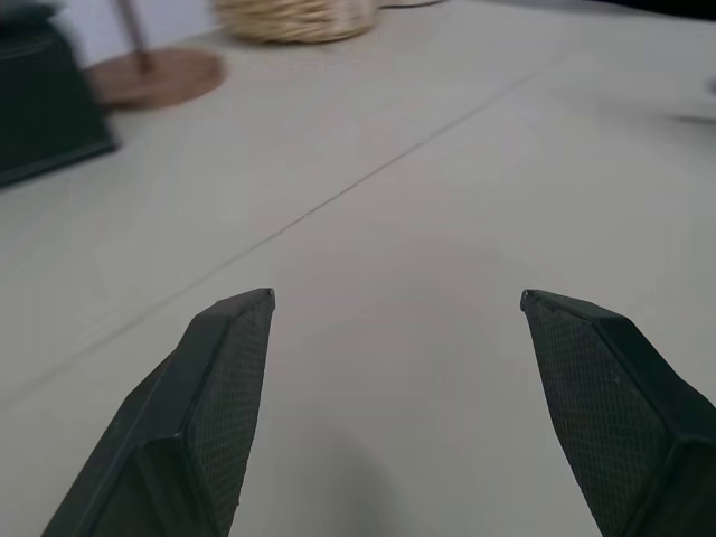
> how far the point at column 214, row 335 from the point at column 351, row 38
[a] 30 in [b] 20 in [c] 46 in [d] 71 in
b
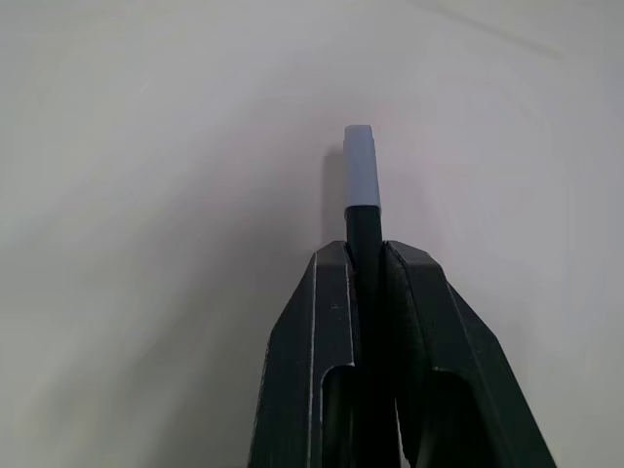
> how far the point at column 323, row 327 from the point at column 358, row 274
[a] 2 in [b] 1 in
b
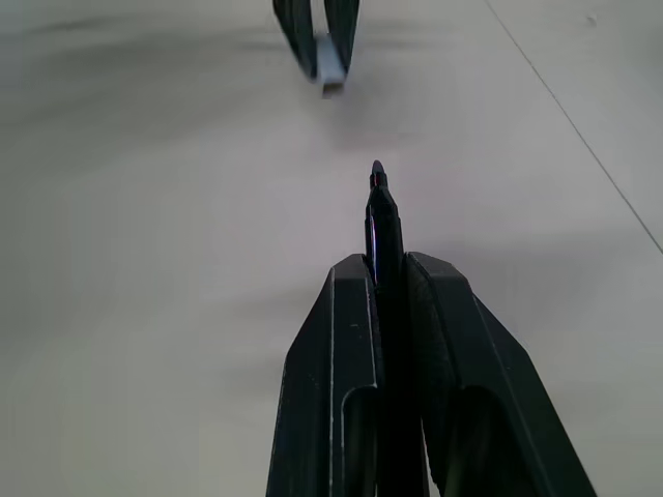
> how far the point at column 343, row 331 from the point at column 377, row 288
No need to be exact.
1 in
